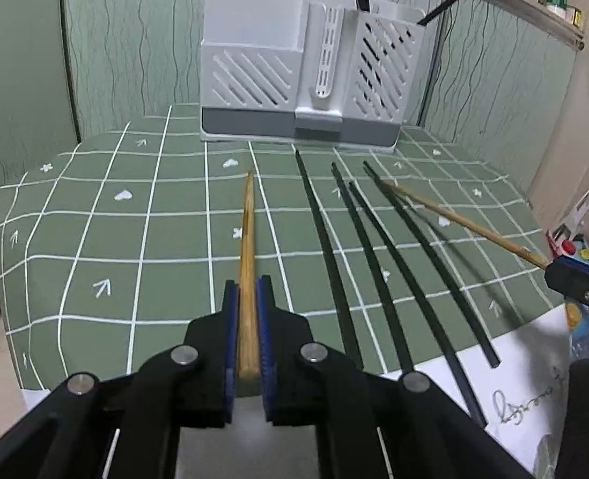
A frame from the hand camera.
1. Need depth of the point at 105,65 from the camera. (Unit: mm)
approx. 623 millimeters
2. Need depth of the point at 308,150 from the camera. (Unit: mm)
approx. 356 millimeters
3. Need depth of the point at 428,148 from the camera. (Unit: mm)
approx. 428 millimeters
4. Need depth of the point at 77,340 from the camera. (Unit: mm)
approx. 154 millimeters
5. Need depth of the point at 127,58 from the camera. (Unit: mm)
approx. 616 millimeters
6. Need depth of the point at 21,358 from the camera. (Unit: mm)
approx. 157 millimeters
